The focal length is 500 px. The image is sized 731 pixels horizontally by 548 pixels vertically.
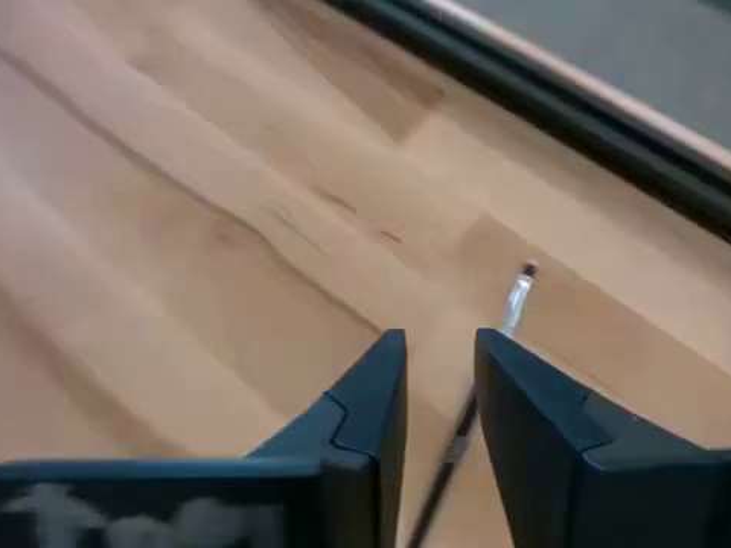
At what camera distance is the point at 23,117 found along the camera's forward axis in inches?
11.49

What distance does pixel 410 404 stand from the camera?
213 mm

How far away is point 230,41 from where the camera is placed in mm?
286

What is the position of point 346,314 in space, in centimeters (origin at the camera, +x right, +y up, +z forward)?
(-0.8, -1.8, 22.9)

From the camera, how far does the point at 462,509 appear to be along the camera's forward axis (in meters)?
0.198

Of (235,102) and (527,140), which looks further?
(235,102)

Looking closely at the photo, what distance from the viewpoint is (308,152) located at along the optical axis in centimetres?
25.7

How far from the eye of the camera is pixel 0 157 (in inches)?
11.27

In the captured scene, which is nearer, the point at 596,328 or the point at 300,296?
the point at 596,328

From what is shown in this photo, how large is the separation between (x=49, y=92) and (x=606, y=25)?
0.317 meters

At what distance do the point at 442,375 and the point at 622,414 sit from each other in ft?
0.493

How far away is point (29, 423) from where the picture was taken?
0.783ft

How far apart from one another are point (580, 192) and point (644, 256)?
4.1 cm

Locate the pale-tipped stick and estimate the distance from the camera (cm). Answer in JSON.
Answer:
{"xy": [510, 305], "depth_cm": 21.8}

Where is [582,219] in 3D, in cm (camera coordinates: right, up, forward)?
(10.2, 2.5, 22.4)

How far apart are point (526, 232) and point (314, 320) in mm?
107

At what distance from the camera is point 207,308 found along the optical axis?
0.241 m

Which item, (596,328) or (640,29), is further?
(640,29)
